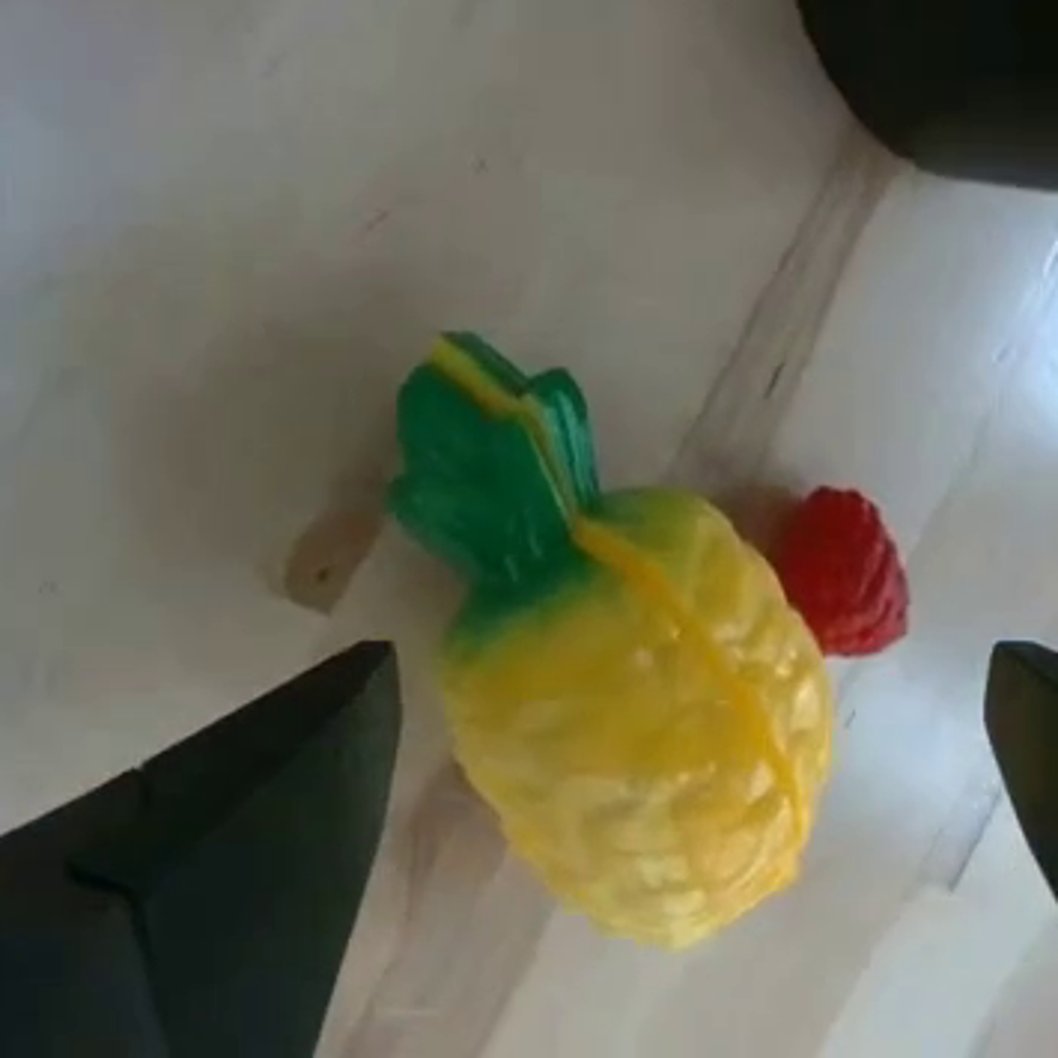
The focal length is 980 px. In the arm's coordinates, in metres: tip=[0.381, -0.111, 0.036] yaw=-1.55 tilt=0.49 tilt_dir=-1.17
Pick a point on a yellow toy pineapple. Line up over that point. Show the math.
Yellow toy pineapple: at (639, 689)
Spot straight below the gripper: (706, 673)
Offset right in the picture: about -0.008 m
Offset up in the picture: about -0.001 m
Picture right, in the arm's axes = (cos(yaw), sin(yaw)) = (cos(-1.55), sin(-1.55)) = (0.021, -1.000)
Picture up, in the arm's axes = (-sin(yaw), cos(yaw)) = (1.000, 0.021)
Move = offset right * picture right + offset up * picture up = -0.008 * (0.021, -1.000) + (-0.001) * (1.000, 0.021) = (-0.001, 0.008) m
Target = tip + move = (0.381, -0.111) + (-0.001, 0.008) = (0.380, -0.103) m
Length of the move = sqrt((-0.001)^2 + 0.008^2) = 0.008 m
Lined up before the move (within 0.02 m)? 0.008 < 0.02, so yes
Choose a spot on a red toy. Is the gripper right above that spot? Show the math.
Red toy: at (835, 555)
Spot straight below the gripper: (706, 673)
Offset right in the picture: about 0.042 m
Offset up in the picture: about 0.004 m
Picture right, in the arm's axes = (cos(yaw), sin(yaw)) = (cos(-1.55), sin(-1.55)) = (0.021, -1.000)
Picture up, in the arm's axes = (-sin(yaw), cos(yaw)) = (1.000, 0.021)
Move = offset right * picture right + offset up * picture up = 0.042 * (0.021, -1.000) + 0.004 * (1.000, 0.021) = (0.005, -0.042) m
Target = tip + move = (0.381, -0.111) + (0.005, -0.042) = (0.386, -0.153) m
Length of the move = sqrt(0.005^2 + (-0.042)^2) = 0.042 m
Lined up (within 0.02 m)? 0.042 >= 0.02, so no
